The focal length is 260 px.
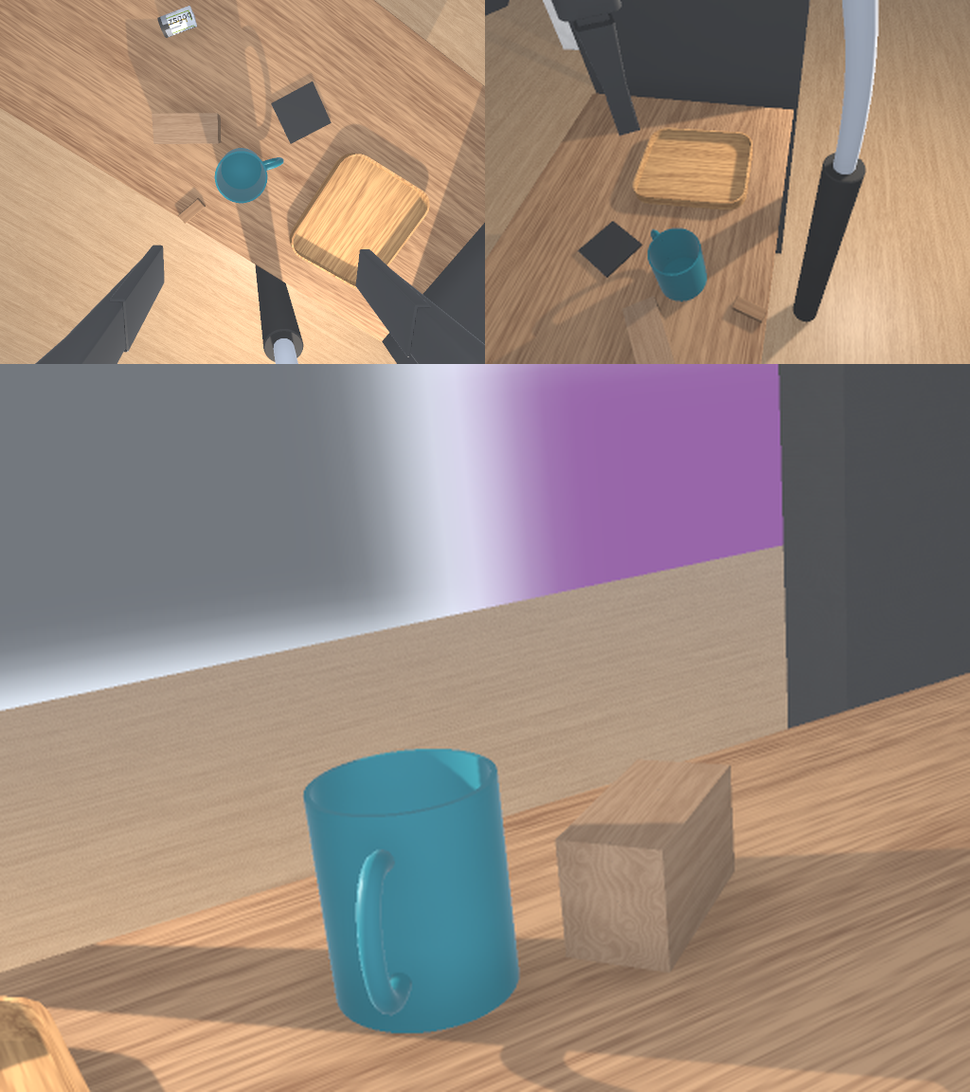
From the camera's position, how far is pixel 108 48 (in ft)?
1.583

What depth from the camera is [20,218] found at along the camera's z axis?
137.9 centimetres

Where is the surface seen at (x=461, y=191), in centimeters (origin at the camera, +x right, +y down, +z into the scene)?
(45.3, 1.9, 53.3)

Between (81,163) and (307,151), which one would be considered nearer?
(307,151)

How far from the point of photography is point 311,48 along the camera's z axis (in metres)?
0.483

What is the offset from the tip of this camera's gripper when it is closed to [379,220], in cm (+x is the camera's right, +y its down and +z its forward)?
(27.8, 3.9, 41.3)

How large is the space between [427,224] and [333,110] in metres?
0.317

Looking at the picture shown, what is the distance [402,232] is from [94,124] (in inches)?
26.28

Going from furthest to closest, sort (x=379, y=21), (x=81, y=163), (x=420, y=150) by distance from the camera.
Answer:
1. (x=81, y=163)
2. (x=420, y=150)
3. (x=379, y=21)

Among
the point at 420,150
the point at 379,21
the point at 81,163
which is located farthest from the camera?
the point at 81,163

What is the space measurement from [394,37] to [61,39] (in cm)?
61.8

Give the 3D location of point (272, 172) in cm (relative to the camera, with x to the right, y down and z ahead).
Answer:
(6.1, -1.8, 52.5)

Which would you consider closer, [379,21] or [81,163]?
[379,21]

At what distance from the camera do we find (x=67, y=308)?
4.845 feet

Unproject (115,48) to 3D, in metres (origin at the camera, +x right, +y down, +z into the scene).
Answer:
(-0.237, -0.249, 0.482)

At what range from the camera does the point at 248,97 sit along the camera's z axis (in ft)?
1.635

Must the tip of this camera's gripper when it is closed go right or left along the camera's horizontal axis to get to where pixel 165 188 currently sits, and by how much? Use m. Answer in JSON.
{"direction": "left", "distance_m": 0.168}

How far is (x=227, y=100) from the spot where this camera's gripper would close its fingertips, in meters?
0.423

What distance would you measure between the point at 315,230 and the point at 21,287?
1736 mm

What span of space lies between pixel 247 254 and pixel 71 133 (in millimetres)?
434

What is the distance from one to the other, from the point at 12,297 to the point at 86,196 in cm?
76.3

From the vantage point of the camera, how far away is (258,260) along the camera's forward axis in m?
0.560

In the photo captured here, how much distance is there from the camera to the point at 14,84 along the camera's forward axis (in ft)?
1.619

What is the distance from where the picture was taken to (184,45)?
0.481 meters

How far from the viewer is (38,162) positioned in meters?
1.326

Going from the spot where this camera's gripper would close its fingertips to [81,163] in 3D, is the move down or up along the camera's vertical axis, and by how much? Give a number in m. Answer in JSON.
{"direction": "up", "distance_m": 0.137}
